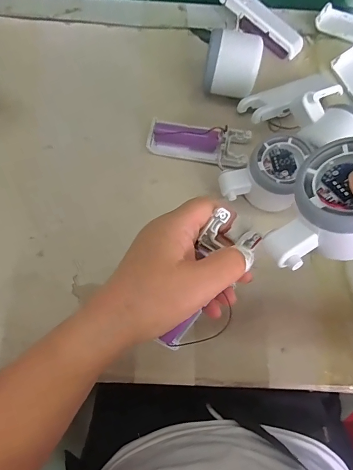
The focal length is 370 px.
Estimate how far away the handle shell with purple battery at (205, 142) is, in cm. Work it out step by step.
Edge pixels: (147, 138), (247, 156)
True span ≈ 10.7 cm
Span in pixels = √((247 - 147)² + (156 - 138)²) = 102 px
Distance from the camera = focal length · true span / span in pixels = 370 · 10.7 / 102 = 38.8 cm
